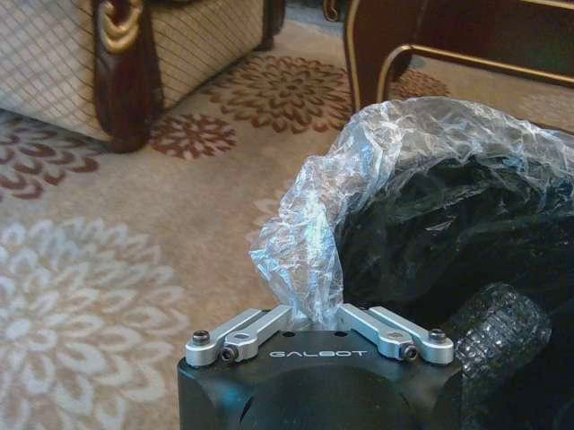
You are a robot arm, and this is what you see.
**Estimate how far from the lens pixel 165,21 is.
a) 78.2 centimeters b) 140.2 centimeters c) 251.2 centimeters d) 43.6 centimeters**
a) 78.2 centimeters

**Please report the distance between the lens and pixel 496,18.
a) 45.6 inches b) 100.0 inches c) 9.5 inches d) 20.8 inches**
d) 20.8 inches

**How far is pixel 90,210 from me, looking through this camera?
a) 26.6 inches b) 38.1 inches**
a) 26.6 inches

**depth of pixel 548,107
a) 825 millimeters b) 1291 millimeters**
b) 1291 millimeters

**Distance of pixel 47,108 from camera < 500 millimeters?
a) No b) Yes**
a) No

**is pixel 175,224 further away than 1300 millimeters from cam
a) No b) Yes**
a) No

